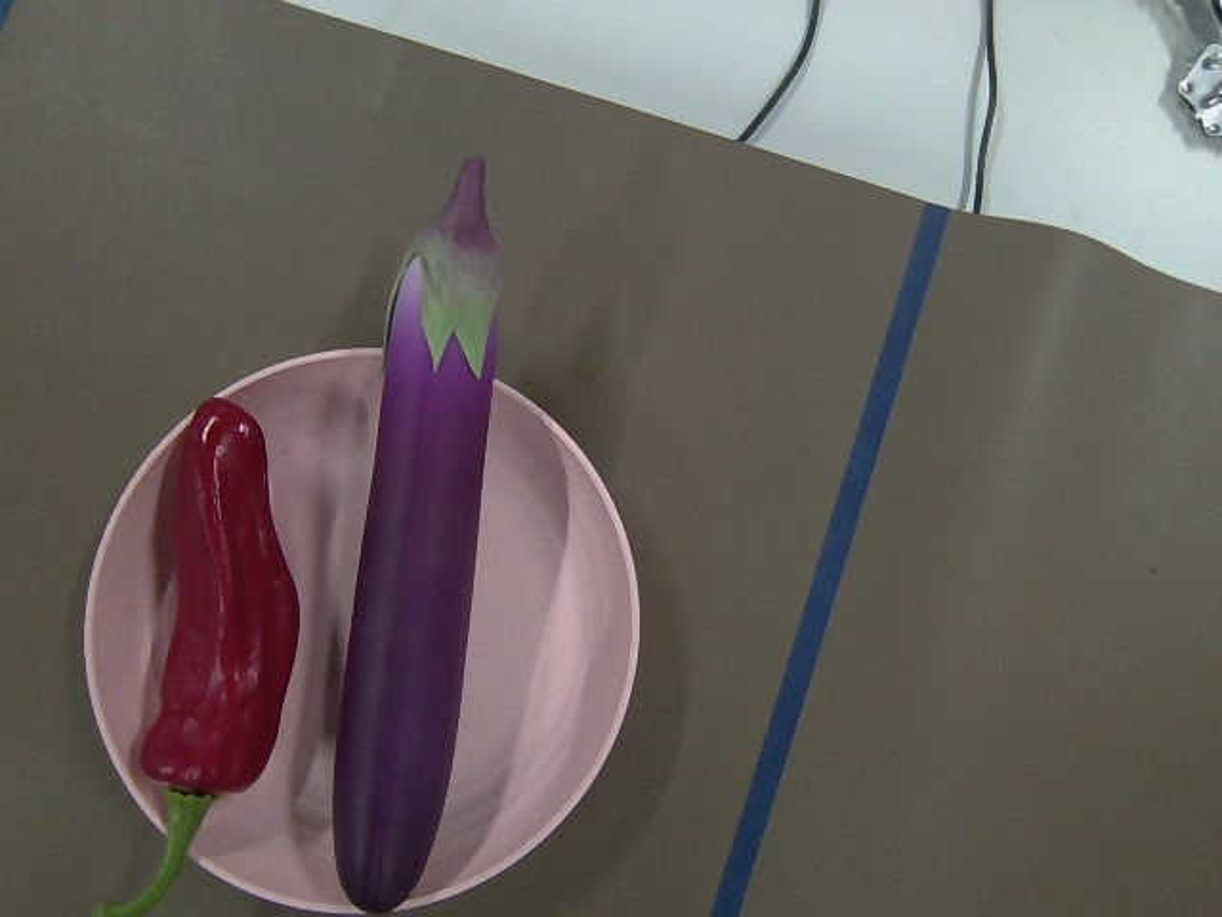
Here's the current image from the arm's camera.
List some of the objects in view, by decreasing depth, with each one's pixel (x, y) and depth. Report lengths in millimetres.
1. pink plate: [552, 646], 337 mm
2. red chili pepper: [231, 652], 300 mm
3. purple eggplant: [403, 671], 297 mm

